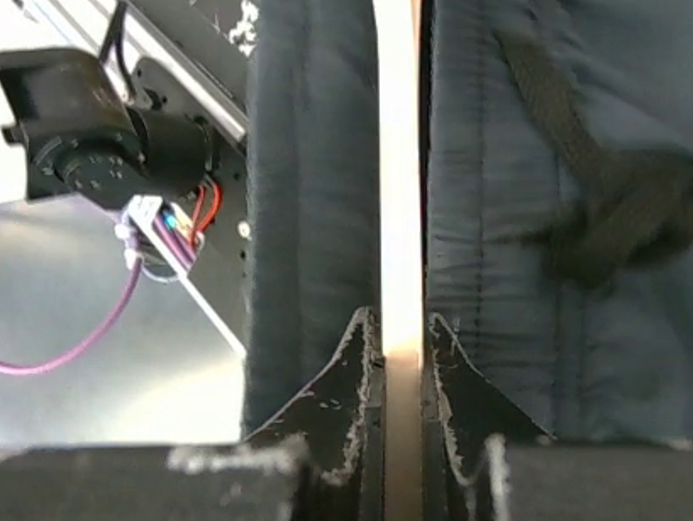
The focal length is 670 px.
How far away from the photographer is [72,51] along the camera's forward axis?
411 mm

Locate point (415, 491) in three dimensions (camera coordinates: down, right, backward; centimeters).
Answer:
(3.5, 1.1, -10.3)

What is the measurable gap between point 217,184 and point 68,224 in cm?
20.8

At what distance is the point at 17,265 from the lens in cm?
67.7

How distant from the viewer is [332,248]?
16.7 centimetres

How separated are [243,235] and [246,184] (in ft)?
0.121

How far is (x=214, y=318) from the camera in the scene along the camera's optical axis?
20.06 inches

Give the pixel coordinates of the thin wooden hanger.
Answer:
[402,146]

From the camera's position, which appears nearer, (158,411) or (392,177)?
(392,177)

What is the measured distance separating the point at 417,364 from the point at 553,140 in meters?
0.106

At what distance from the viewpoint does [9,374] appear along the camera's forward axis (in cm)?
68.6

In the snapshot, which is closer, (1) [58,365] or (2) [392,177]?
(2) [392,177]

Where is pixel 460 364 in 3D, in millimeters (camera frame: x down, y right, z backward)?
(17, 18, -107)

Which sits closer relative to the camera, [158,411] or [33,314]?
[158,411]

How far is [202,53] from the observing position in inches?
20.41

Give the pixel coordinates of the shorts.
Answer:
(626, 28)

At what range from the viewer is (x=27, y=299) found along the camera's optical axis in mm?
667

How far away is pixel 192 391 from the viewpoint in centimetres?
53.2

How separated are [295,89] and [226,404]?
378 millimetres
